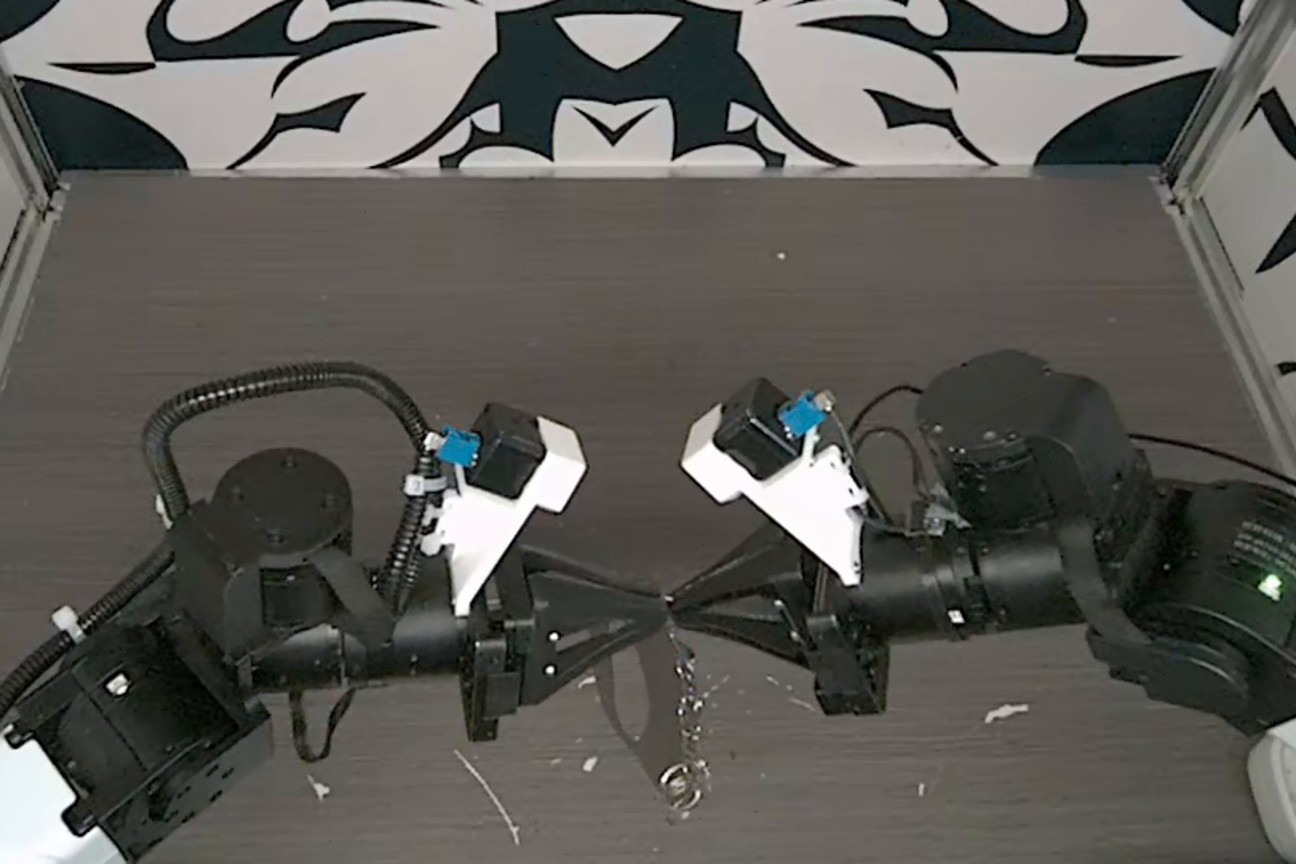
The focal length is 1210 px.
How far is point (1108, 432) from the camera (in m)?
0.460
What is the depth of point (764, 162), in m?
1.279
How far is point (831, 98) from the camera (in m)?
1.218
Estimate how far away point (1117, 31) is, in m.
1.153
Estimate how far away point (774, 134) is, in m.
1.252
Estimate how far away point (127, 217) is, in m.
1.219
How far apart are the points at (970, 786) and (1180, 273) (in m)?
0.593
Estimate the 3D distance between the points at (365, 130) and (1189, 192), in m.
0.862
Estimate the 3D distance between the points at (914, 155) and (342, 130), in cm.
59.3
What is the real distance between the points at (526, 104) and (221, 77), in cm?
29.8
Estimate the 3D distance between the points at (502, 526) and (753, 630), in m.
0.138
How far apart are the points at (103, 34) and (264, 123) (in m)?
0.172
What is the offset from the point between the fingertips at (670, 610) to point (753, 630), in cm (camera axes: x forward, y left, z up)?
-1.9, -3.8, -0.4
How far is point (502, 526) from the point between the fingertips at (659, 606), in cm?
11.1
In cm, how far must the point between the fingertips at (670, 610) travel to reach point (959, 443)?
19.4
